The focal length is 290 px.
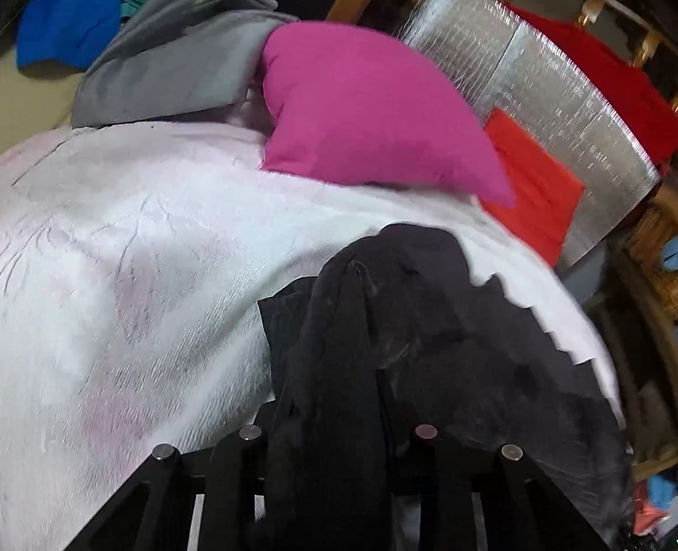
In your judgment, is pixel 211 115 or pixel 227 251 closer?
pixel 227 251

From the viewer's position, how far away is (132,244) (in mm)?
171

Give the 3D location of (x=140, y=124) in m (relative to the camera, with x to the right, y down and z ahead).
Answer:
(-0.255, -0.207, 0.273)

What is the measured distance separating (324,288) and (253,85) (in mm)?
356

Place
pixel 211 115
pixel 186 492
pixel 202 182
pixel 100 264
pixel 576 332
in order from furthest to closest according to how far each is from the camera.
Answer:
1. pixel 576 332
2. pixel 211 115
3. pixel 202 182
4. pixel 100 264
5. pixel 186 492

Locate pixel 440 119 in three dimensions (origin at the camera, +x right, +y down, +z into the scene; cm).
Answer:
(13.4, -21.0, 32.6)

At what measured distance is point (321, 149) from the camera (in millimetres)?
277

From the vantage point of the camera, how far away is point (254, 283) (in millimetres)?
193

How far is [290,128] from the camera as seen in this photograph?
272 mm

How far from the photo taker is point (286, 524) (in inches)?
2.12

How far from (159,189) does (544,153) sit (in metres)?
0.927

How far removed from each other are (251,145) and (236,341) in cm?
26.8

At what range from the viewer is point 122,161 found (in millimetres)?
221

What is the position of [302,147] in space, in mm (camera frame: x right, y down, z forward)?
(-37, -132, 274)

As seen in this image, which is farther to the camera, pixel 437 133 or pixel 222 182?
pixel 437 133

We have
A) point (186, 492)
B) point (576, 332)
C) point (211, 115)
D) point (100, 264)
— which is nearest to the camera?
point (186, 492)

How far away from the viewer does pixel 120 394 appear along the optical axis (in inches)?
4.26

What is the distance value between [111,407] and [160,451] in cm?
7.8

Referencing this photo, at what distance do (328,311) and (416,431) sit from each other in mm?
67

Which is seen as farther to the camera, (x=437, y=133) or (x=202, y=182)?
(x=437, y=133)

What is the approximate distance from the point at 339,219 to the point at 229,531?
270 mm

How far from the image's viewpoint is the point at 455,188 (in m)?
0.358

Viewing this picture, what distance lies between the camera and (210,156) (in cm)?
28.0
